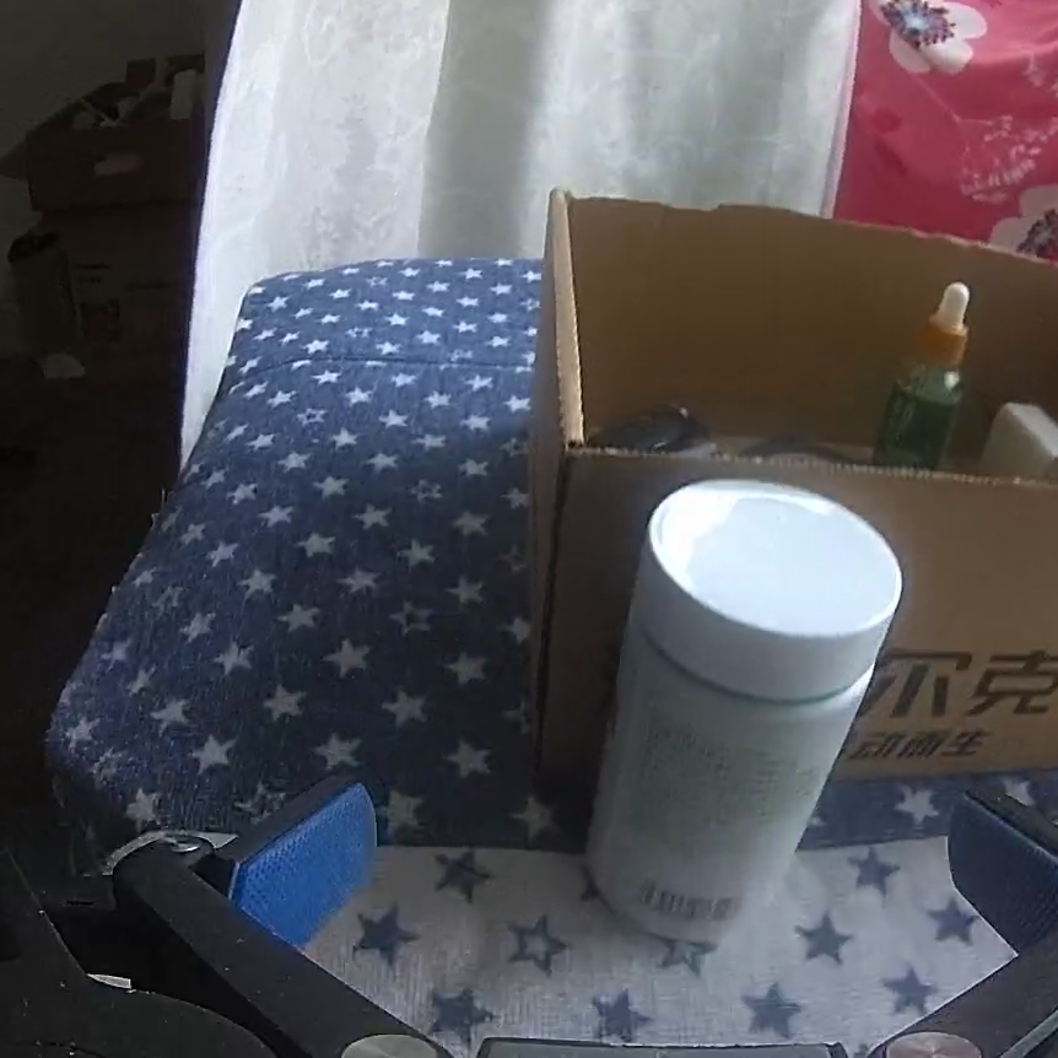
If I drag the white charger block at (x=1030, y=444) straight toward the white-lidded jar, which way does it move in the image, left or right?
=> left
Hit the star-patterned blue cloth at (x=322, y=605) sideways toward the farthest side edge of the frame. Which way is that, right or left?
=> right
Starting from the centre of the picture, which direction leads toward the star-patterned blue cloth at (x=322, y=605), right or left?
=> left
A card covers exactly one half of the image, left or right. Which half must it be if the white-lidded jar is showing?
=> left
